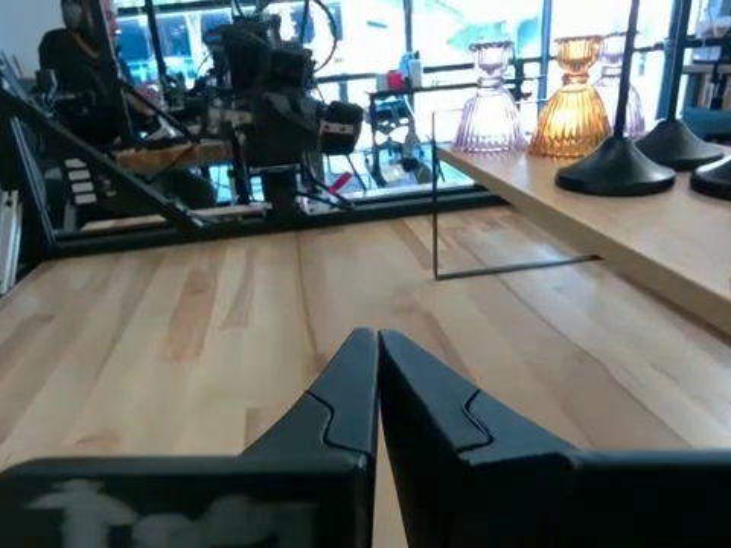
Operator: From where this photo was taken, how far away is the point at (702,370)?
A) 0.377 meters
B) 0.262 meters
Robot: A) 0.377 meters
Operator: So how far is the point at (702,370) from the point at (498,152)?
A) 0.109 meters
B) 0.231 meters
Robot: B) 0.231 meters
Operator: How much distance lies between the point at (550,277) and the point at (370,312), point to point?
A) 0.201 meters
B) 0.121 meters
Robot: A) 0.201 meters
